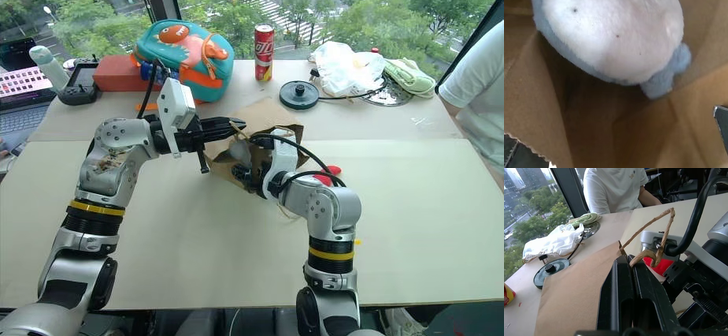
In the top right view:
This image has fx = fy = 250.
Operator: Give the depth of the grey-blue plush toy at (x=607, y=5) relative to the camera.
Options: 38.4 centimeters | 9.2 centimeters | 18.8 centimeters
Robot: 9.2 centimeters
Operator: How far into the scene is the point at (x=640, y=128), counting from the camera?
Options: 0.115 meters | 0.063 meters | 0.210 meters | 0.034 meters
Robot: 0.115 meters
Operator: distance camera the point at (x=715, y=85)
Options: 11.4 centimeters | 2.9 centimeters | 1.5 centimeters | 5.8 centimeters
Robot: 11.4 centimeters
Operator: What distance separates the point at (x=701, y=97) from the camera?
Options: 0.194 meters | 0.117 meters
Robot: 0.117 meters
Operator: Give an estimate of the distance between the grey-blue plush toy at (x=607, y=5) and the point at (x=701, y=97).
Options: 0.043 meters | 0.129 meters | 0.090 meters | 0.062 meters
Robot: 0.062 meters
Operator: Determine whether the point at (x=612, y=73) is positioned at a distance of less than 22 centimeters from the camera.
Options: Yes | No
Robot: Yes
